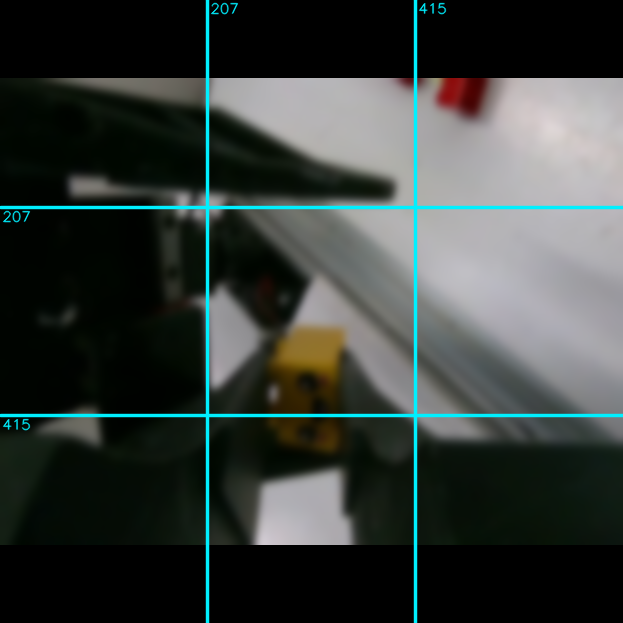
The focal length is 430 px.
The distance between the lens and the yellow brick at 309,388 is 132 mm.
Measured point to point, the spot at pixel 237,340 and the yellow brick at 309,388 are 507 mm apart.
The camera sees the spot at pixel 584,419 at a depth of 301 mm.
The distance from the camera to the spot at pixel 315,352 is 138 mm.
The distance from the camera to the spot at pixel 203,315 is 182 mm.
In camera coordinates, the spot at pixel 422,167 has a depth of 377 mm.
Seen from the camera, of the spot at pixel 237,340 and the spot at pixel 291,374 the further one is the spot at pixel 237,340.
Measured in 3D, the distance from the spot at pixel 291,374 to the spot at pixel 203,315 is 66 mm.
